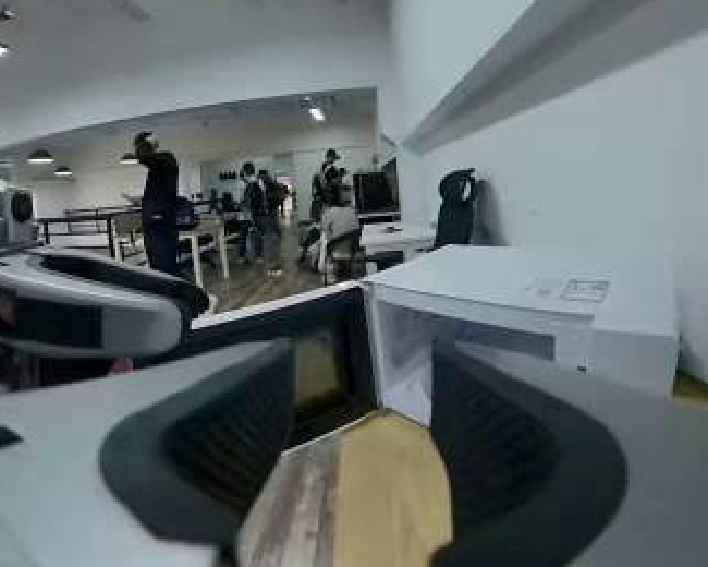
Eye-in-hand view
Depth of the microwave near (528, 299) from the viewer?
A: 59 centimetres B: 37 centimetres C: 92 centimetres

B

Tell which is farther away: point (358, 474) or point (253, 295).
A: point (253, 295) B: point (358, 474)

A

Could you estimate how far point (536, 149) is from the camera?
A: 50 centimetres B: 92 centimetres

B

